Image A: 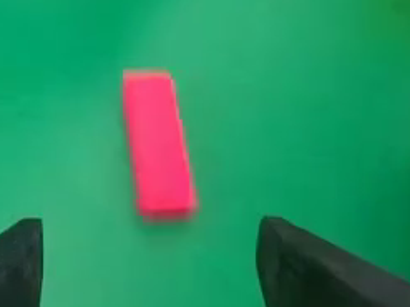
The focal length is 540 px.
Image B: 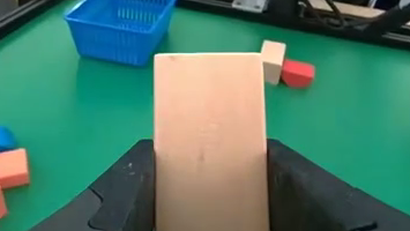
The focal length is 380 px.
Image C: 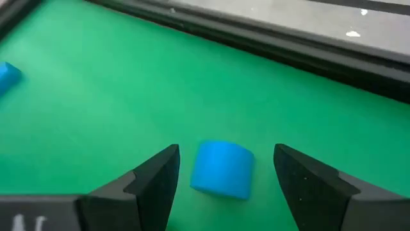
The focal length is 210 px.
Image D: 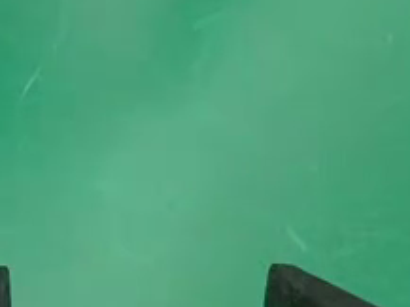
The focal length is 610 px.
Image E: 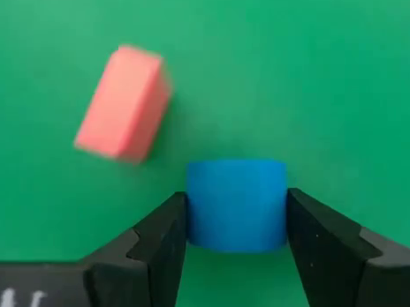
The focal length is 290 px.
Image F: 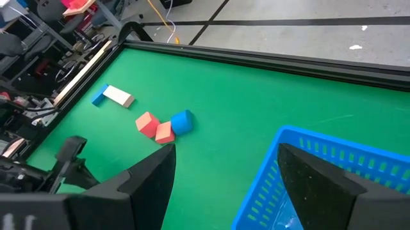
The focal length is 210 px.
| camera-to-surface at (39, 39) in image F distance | 318.4 centimeters |
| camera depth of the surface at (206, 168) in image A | 27.8 centimeters |
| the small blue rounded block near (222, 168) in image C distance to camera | 11.7 centimeters |
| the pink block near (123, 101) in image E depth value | 8.5 centimeters |
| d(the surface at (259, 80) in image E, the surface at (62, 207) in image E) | 9.8 centimeters |
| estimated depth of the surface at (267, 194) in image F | 20.1 centimeters |
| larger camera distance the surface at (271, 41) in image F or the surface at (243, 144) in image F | the surface at (271, 41) in image F |
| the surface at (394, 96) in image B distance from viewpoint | 47.7 centimeters |
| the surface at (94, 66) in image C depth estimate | 23.4 centimeters |
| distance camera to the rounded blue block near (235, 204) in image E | 8.9 centimeters |
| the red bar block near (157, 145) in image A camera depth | 26.2 centimeters |
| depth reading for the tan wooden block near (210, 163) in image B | 9.9 centimeters |
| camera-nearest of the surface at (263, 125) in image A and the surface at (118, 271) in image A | the surface at (118, 271) in image A |
